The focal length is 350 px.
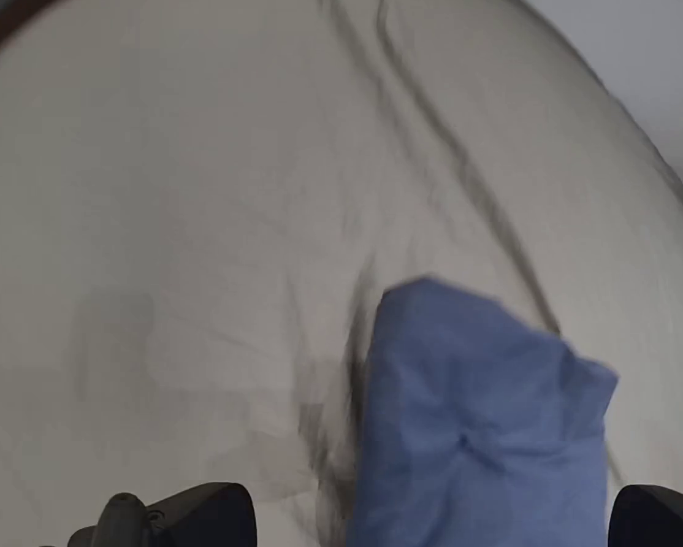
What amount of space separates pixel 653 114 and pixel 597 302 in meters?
1.378

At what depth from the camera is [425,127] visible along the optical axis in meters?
0.317

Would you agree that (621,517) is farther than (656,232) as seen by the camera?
No

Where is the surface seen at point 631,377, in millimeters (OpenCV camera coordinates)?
(342, 118, 301)

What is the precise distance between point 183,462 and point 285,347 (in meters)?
0.083

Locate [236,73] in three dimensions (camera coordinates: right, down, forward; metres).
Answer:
(-0.095, -0.166, 0.260)

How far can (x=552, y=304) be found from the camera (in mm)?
290

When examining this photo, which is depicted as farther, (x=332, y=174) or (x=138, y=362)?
(x=332, y=174)

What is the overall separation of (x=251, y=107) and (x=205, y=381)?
0.646ft

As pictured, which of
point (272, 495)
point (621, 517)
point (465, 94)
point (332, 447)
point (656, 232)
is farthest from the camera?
point (656, 232)

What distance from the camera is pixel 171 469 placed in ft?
0.473

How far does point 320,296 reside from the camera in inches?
8.32

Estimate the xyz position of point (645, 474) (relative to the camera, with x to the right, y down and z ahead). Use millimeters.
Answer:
(342, 231, 245)

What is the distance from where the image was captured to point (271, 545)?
0.141 metres

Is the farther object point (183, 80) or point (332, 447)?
point (183, 80)

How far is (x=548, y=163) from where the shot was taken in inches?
16.17

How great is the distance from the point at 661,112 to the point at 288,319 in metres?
1.682

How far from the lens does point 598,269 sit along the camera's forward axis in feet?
1.181

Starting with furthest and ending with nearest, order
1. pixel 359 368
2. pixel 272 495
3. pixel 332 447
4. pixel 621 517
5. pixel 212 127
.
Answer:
pixel 212 127 → pixel 359 368 → pixel 332 447 → pixel 272 495 → pixel 621 517

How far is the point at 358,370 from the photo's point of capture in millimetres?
200

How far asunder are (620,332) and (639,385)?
0.253 ft

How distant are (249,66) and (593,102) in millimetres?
947

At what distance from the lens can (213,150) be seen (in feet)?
0.735
